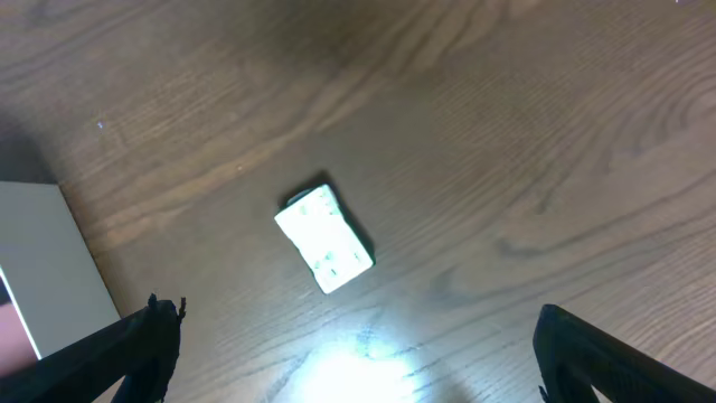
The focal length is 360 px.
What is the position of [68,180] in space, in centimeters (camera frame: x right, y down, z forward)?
(-28.7, -1.9, 36.1)

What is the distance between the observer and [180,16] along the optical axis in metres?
0.362

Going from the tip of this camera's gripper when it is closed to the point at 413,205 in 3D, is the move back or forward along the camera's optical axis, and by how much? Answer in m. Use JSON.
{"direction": "forward", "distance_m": 0.260}

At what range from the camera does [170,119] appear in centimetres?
36.0

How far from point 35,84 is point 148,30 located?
0.416 ft

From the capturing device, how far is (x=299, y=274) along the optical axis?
356 millimetres

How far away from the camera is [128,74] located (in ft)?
1.187

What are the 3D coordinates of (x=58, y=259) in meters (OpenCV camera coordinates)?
(-0.263, 0.053, 0.320)

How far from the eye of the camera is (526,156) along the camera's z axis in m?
0.353

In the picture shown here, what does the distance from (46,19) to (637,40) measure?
59.0 centimetres

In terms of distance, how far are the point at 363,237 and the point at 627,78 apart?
0.992 ft

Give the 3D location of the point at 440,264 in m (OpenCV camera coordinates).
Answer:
(0.083, 0.063, 0.353)

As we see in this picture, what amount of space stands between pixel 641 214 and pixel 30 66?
625 millimetres

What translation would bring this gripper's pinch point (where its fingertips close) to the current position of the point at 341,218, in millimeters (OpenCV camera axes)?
(-11, -18, 232)

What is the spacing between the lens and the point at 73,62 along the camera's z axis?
36.3 cm

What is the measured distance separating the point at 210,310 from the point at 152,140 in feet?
0.587

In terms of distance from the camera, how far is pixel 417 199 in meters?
0.355

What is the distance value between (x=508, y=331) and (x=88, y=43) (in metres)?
0.507

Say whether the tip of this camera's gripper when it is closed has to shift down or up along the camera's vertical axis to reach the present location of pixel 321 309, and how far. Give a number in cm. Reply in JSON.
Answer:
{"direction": "down", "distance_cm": 7.2}

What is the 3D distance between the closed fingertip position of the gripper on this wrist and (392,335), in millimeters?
278

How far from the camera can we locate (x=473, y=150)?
35.4cm

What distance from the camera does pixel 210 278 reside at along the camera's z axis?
1.171 feet
